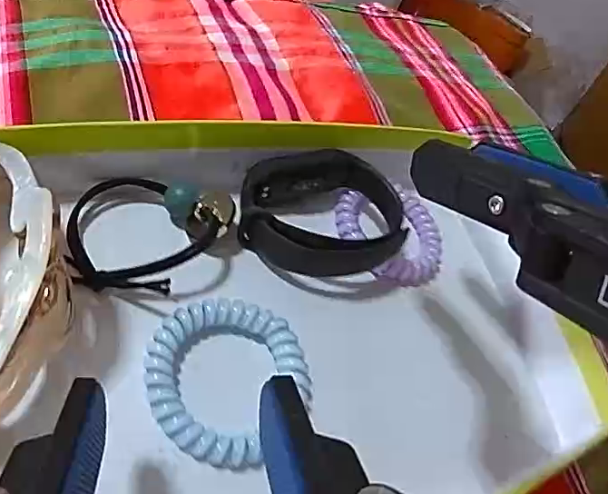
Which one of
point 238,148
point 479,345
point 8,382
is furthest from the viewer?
point 479,345

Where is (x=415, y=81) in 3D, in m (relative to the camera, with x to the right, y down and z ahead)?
(0.073, -0.103, 0.338)

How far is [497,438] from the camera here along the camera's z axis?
206mm

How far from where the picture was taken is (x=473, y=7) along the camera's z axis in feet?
3.416

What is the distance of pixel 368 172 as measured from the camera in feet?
0.750

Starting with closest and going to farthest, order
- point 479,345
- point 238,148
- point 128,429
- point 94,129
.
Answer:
point 128,429
point 94,129
point 238,148
point 479,345

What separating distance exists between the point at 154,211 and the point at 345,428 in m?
0.104

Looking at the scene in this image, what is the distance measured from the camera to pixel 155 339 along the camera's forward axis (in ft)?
0.550

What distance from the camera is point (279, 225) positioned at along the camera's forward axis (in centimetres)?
19.6

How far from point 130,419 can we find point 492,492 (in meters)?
0.136

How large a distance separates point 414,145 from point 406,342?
3.57 inches

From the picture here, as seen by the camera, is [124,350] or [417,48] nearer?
[124,350]

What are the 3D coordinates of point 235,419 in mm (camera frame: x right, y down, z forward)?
(-20, 54, 168)

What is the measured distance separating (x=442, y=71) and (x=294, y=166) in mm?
200

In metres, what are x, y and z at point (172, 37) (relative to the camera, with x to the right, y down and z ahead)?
(-0.063, -0.106, 0.262)

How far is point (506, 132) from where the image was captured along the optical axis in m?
0.354

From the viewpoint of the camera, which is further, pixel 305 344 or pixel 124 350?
pixel 305 344

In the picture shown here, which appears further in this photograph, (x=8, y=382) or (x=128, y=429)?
(x=128, y=429)

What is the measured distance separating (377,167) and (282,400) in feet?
0.503

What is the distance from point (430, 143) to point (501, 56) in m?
1.088

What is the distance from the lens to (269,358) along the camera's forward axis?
18.5cm

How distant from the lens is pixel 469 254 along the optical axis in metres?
0.260

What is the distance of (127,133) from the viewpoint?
18.4 cm
